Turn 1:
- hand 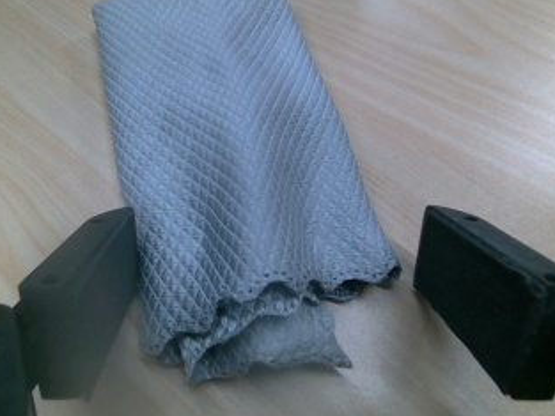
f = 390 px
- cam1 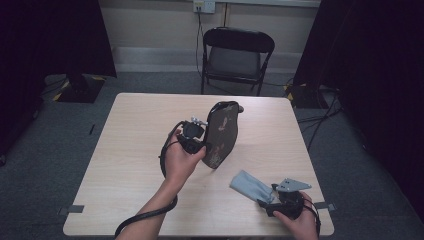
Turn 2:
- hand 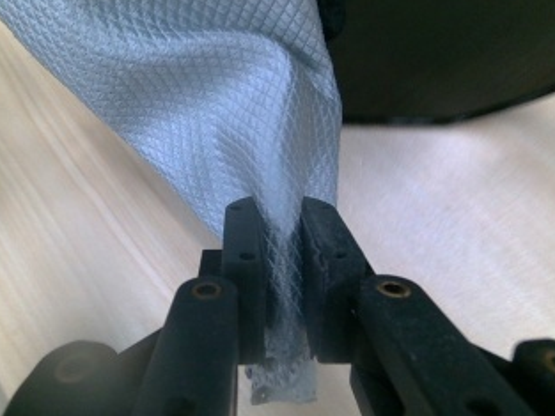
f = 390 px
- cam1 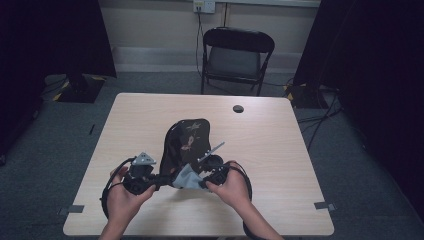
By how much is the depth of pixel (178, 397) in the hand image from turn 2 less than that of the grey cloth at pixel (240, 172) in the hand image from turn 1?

4.8 centimeters

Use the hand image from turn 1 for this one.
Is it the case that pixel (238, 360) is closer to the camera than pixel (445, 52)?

yes

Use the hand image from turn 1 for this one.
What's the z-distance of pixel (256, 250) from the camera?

8.4 centimeters

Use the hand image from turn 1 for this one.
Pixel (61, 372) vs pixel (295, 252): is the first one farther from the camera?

no

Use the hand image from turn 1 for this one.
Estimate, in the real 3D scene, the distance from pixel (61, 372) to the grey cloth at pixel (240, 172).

5.7 centimeters

